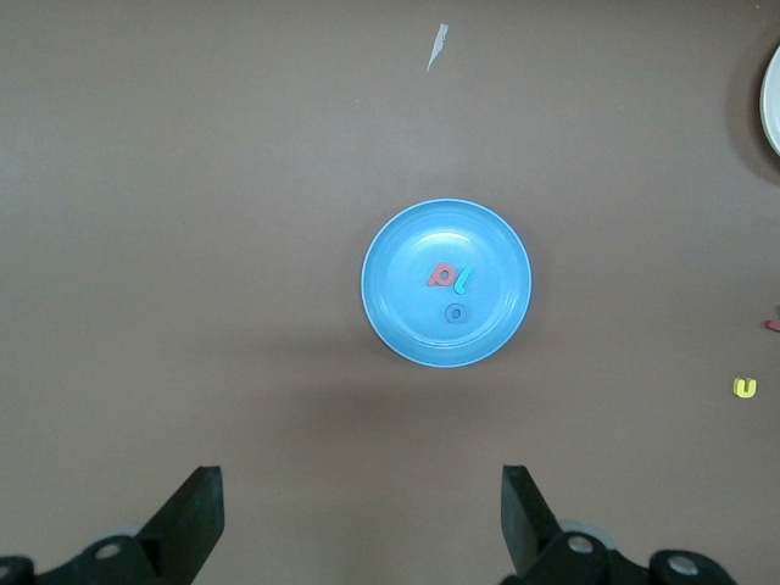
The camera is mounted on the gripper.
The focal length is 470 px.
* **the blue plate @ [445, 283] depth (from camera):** 56.5 centimeters.
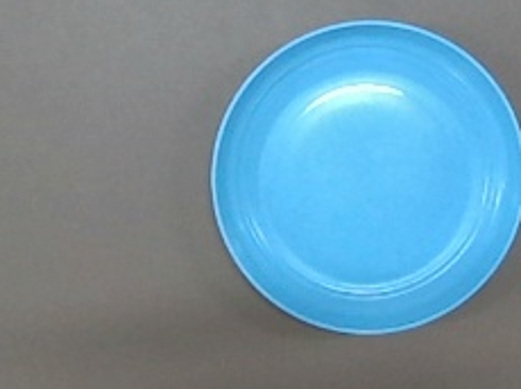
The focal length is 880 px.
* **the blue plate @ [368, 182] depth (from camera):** 56.8 centimeters.
